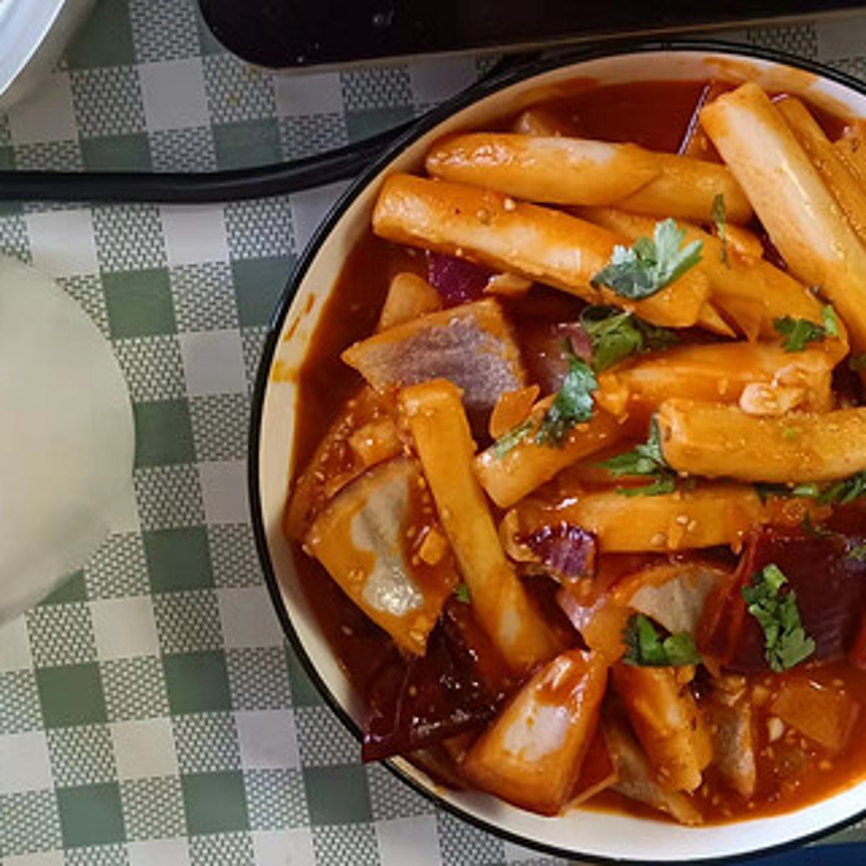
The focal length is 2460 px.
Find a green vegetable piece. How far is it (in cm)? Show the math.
Position in the image: (648, 263)
Endpoints: (597, 287), (700, 241)
Apparent size = √((700 - 597)² + (287 - 241)²) = 113 px
Actual size ≈ 2.3 cm
Distance = focal length · actual size / apparent size = 2460 · 2.3 / 113 = 50.1 cm
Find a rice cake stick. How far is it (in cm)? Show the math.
Position in the image: (522, 244)
Endpoints: (379, 195), (705, 306)
Apparent size = √((705 - 379)² + (306 - 195)²) = 344 px
Actual size ≈ 7.1 cm
Distance = focal length · actual size / apparent size = 2460 · 7.1 / 344 = 50.8 cm
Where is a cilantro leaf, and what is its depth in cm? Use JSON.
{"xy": [829, 489], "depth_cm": 51.7}
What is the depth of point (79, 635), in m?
0.570
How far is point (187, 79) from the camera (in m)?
0.547
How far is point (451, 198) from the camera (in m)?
0.510
